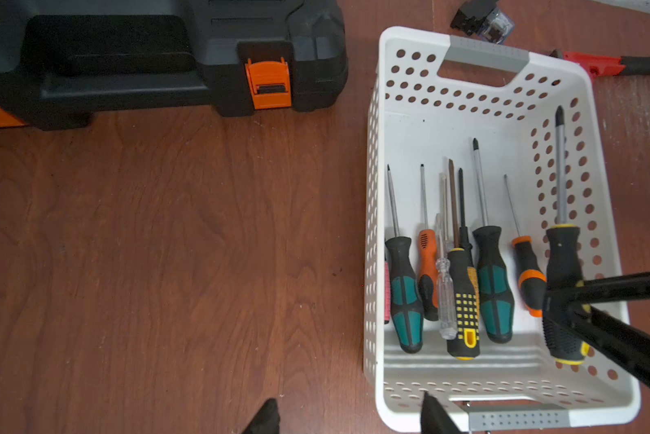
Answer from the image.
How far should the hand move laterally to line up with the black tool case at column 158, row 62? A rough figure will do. 17 centimeters left
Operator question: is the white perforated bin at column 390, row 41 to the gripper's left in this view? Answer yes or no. no
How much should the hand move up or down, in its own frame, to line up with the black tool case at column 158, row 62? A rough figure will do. 12 centimeters up
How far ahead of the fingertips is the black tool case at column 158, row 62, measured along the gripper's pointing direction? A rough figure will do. 22 centimeters
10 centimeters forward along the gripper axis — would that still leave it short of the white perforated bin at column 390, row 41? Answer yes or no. yes
